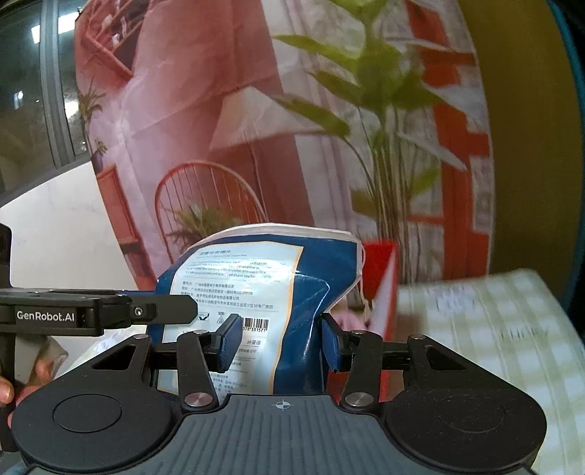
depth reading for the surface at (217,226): 74.0cm
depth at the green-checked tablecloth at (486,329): 32.0cm
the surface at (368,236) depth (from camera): 56.8cm
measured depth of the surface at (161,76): 58.4cm
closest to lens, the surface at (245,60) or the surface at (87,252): The surface at (245,60)
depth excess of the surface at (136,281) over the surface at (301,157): 53.3cm
